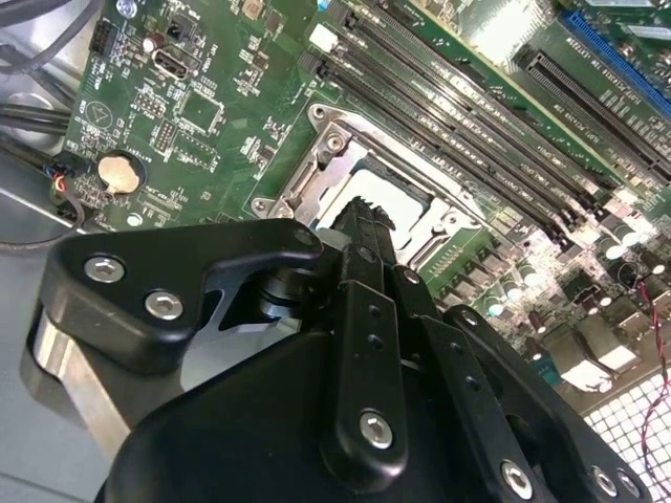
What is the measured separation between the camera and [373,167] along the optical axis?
193mm

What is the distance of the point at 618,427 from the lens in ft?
0.700

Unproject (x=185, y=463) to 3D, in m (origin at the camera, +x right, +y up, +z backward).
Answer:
(-0.019, -0.027, -0.053)

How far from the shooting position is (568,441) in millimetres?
83

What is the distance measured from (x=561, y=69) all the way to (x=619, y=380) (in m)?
0.168

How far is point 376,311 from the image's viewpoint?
9.3cm

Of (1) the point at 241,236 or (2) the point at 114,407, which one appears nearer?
(2) the point at 114,407

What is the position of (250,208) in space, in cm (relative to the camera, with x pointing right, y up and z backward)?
(-4.3, 2.1, -21.4)

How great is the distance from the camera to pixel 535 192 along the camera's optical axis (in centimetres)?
19.6

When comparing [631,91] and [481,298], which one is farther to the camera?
[481,298]

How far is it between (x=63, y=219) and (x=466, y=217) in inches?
8.15

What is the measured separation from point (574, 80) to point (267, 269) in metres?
0.147

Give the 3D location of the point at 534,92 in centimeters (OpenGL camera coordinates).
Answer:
(8.6, 6.7, -17.6)

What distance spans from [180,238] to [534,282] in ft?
0.629

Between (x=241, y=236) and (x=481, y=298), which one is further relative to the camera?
(x=481, y=298)

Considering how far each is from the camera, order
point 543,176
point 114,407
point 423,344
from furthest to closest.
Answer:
point 543,176, point 423,344, point 114,407

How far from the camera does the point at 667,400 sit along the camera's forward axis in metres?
0.200

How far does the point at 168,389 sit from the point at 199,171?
0.506ft

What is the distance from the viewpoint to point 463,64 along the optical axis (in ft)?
0.511

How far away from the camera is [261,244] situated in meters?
0.099

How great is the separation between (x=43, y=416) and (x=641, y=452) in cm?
26.3

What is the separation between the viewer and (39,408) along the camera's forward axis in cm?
15.1

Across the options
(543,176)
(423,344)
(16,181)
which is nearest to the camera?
(423,344)
